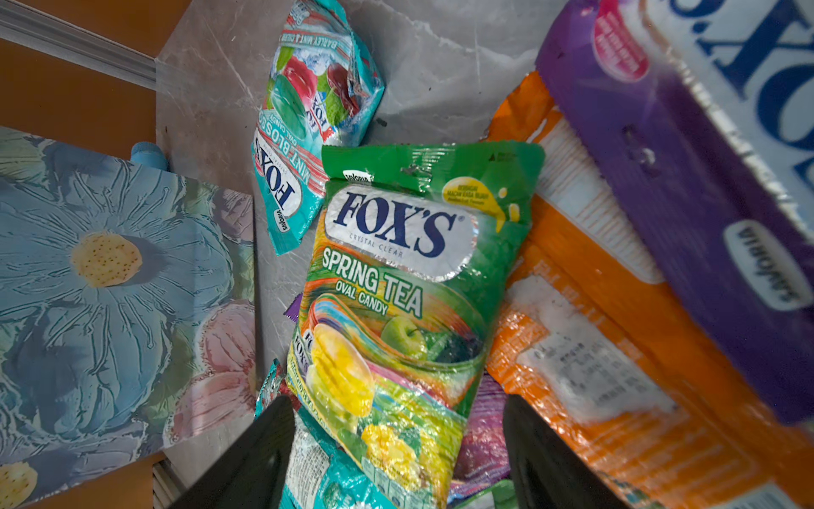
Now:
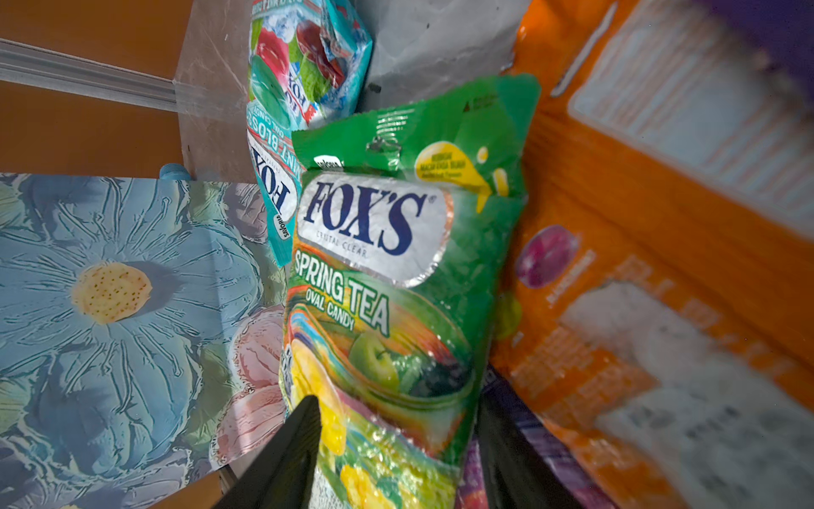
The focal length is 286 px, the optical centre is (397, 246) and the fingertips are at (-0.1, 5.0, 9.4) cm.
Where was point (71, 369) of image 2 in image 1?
[57, 324]
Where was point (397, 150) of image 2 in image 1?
[428, 177]
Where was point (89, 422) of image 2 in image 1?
[62, 379]
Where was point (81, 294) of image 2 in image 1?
[79, 256]
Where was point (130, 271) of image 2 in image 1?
[126, 244]
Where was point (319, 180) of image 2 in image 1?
[348, 190]
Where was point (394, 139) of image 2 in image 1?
[428, 168]
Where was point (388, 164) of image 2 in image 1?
[419, 186]
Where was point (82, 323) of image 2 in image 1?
[76, 282]
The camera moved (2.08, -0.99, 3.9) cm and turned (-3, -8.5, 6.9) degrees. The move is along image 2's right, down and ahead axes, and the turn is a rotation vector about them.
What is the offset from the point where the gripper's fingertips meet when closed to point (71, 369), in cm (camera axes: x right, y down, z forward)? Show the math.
In image 1: (57, 324)
Lens distortion: small
Corrected for the turn = (57, 324) rotated by (3, 8.5, -6.9) degrees = (157, 330)
Parallax in x = 157 - 71 = 86 px
Pixels from centre = 157 - 397 = -240 px
Depth = (focal length · move right - pixels from centre · move ahead) / parallax = (286 · 2.08 - (-240) · 3.9) / 86 = (594.88 - (-936)) / 86 = 1530.88 / 86 = 17.8 cm
Right of the camera ≈ -20.3 cm
Down from the camera ≈ 7.2 cm
From the fingertips = (right, down, depth) - fingertips = (-20.3, 7.2, 17.8) - (-0.1, 5.0, 9.4) = (-20.2, 2.2, 8.4) cm
If I closed now, would that point be between the fingertips? no
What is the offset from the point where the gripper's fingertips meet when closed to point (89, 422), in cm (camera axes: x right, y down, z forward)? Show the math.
In image 1: (62, 379)
Lens distortion: small
Corrected for the turn = (62, 379) rotated by (3, 8.5, -6.9) degrees = (168, 375)
Parallax in x = 168 - 89 = 79 px
Pixels from centre = 168 - 397 = -229 px
Depth = (focal length · move right - pixels from centre · move ahead) / parallax = (286 · 2.08 - (-229) · 3.9) / 79 = (594.88 - (-893.1)) / 79 = 1487.98 / 79 = 18.8 cm
Right of the camera ≈ -20.2 cm
Down from the camera ≈ 10.8 cm
From the fingertips = (right, down, depth) - fingertips = (-20.2, 10.8, 18.8) - (-0.1, 5.0, 9.4) = (-20.1, 5.8, 9.4) cm
If I closed now, would that point be between the fingertips? no
